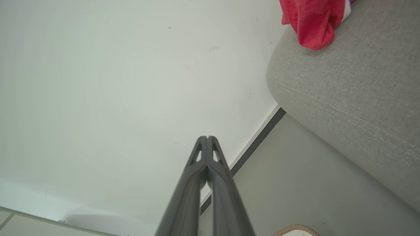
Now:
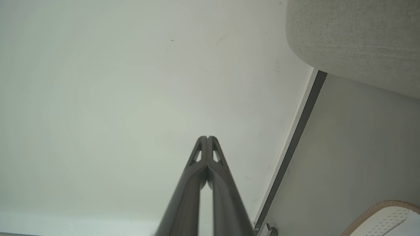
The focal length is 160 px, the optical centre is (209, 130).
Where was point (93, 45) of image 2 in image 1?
out of view
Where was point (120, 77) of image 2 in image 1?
[99, 37]
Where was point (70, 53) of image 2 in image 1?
out of view
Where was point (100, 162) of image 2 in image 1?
[35, 117]
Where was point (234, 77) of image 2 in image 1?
[212, 86]
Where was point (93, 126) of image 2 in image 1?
[44, 74]
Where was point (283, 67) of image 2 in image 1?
[254, 95]
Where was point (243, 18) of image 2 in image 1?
[238, 40]
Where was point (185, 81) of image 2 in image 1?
[166, 70]
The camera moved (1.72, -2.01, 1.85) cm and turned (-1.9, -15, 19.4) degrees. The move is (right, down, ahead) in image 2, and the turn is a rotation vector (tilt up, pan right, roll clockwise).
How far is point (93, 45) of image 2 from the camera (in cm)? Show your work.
Same point in image 1: out of view, so can't triangulate
Depth by eye ~ 53.0 cm
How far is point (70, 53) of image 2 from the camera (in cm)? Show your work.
Same point in image 1: out of view, so can't triangulate
Depth by eye ~ 53.6 cm
